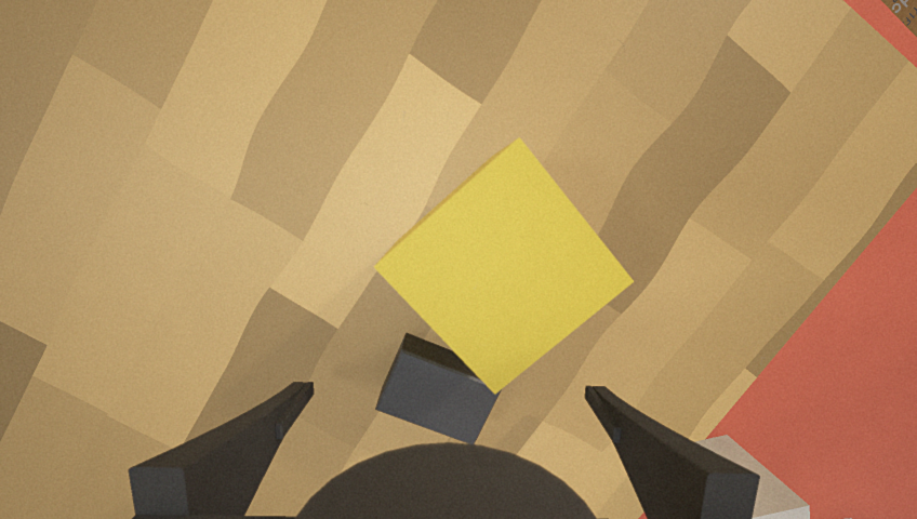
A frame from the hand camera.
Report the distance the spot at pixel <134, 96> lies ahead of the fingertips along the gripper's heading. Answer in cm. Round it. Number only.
1
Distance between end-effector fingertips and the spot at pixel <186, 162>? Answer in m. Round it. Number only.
0.12
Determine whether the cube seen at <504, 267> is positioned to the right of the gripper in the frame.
Yes
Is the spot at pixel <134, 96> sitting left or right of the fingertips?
left
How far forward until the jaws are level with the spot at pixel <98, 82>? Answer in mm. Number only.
10
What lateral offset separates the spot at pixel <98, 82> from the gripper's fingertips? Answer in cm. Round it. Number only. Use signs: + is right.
-12
